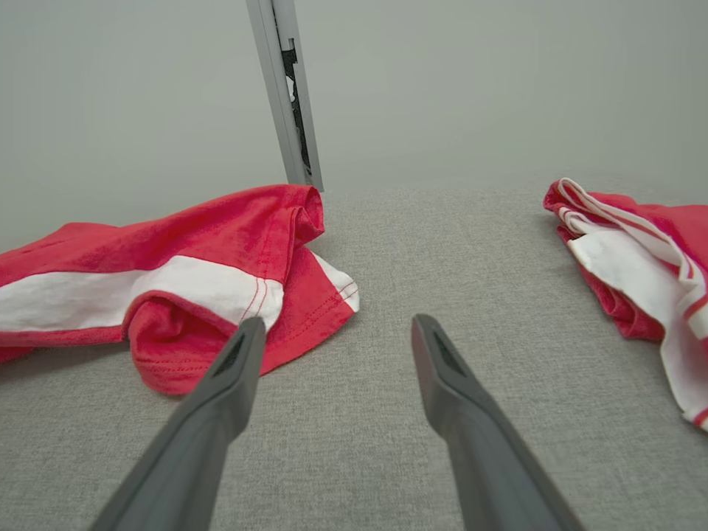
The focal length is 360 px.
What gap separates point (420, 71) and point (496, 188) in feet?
1.14

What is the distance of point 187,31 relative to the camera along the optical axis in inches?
22.53

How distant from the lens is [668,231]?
0.750 feet

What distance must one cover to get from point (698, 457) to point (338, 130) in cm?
64.5

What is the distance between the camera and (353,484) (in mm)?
145

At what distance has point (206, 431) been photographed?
0.216 ft

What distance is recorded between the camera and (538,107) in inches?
26.14

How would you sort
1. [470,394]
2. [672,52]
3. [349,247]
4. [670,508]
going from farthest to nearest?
1. [672,52]
2. [349,247]
3. [670,508]
4. [470,394]

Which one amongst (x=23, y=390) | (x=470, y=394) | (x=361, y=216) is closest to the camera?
(x=470, y=394)

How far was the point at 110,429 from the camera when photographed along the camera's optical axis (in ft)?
0.56

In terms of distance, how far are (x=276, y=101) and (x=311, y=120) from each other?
0.218 ft

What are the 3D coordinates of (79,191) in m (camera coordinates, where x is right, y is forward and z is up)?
(-0.540, 0.689, 0.147)

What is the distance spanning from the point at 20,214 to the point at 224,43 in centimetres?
55.3

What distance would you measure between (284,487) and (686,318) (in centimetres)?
19.1

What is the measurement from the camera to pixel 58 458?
6.33 inches

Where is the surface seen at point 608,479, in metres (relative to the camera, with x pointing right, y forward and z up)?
(0.102, 0.141, -0.085)

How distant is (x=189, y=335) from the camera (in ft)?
0.65

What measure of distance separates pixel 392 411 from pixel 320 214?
15.9 cm

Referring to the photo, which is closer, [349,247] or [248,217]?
[248,217]

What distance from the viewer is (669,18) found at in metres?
0.60

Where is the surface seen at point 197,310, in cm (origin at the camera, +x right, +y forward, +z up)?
(-8.4, 18.9, -2.4)

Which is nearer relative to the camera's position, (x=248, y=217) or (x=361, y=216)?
(x=248, y=217)

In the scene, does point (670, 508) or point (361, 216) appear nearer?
point (670, 508)
